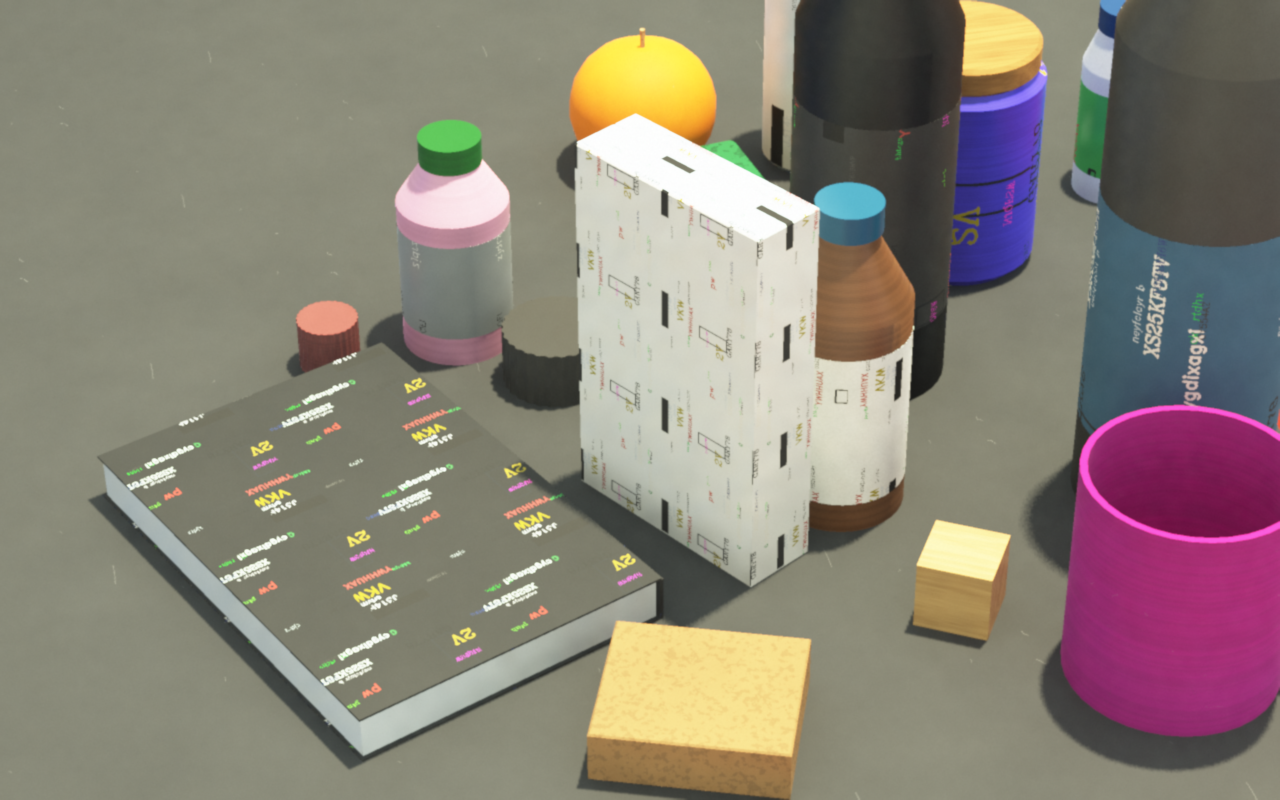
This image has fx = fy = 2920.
Prompt: Is the bottle @ column 858, row 365 nearer than 100 centimetres to the camera or not?
Response: no

Prompt: Tell me the distance between the camera and the cap @ column 542, row 351. Use centimeters.
Response: 136

Prompt: How far away does the book @ column 378, row 546 sit from the point where this was shot in centimeters?
Response: 126

